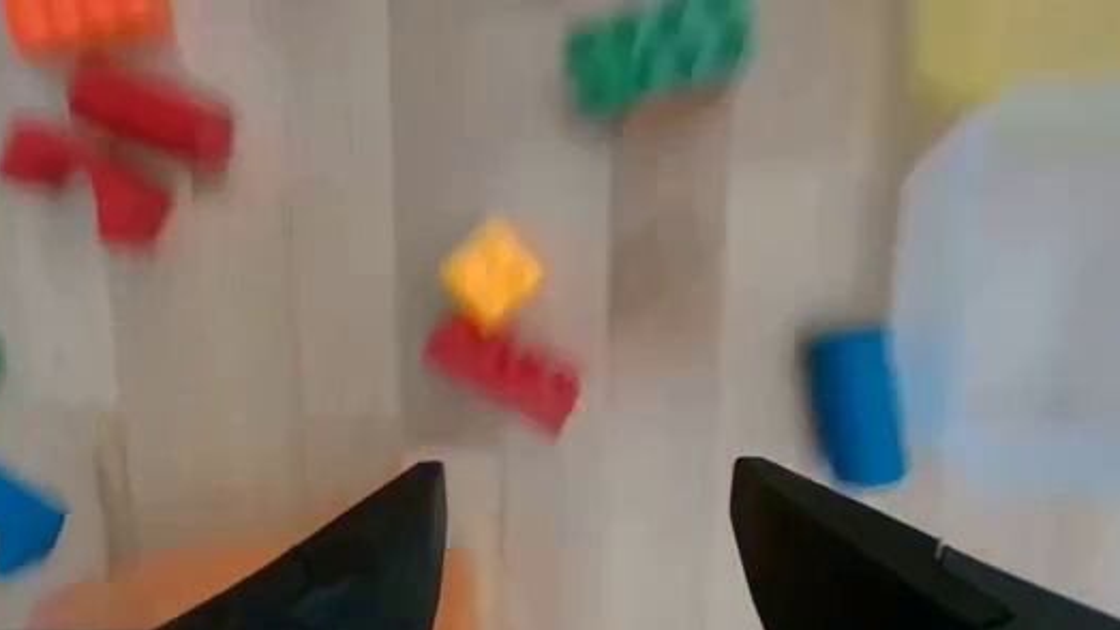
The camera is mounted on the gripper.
1. Measure the blue cylinder at (x=855, y=408) for me, longest side.
6.0cm
2. Across, is the yellow block at (x=493, y=271) bigger than 2cm?
yes
3. How far off is the yellow block at (x=493, y=271) from whoever took this picture?
28.3cm
